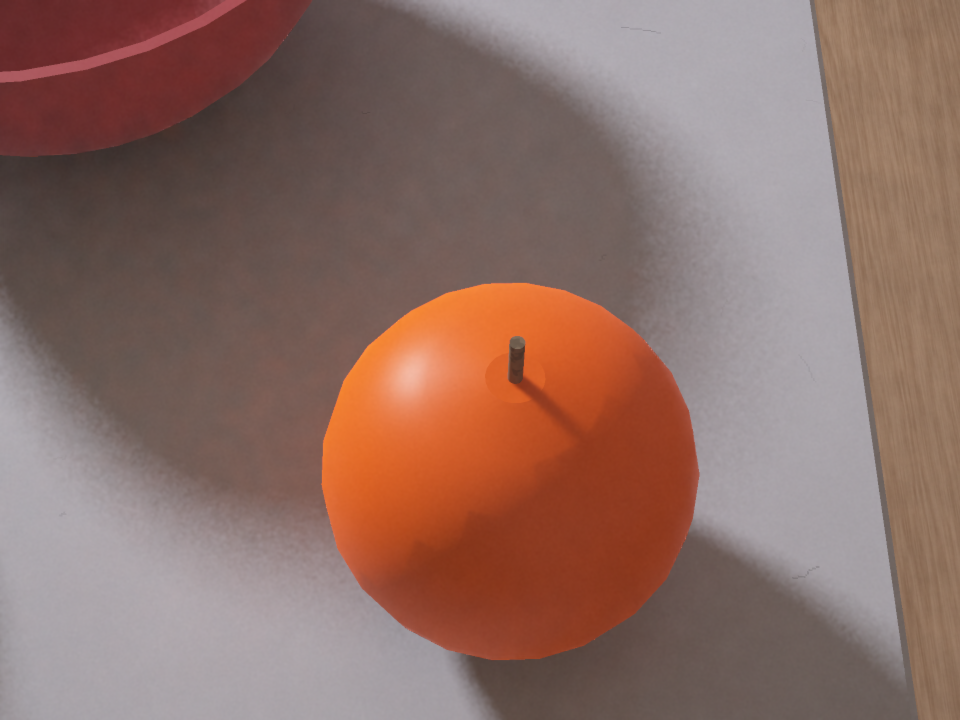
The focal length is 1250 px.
Tell me the distance from the viewpoint to the point at (337, 559).
0.252 m
Using depth, how far is the point at (399, 541) from the point at (636, 599)?
0.042 m
If I'm looking through this camera, how far away is the point at (636, 599)?
0.211 m
Would the point at (838, 651) be farther from the viewpoint than the point at (135, 134)? Write 1 for yes and 0 for no.
0
Depth to the point at (367, 332), please.
0.282 m
Need to know if the point at (223, 105) is further from the camera than the point at (399, 541). Write 1 for yes and 0 for no.
1
How far would I have to move to get from the point at (367, 332) to the point at (135, 134) in a straight line?
0.068 m
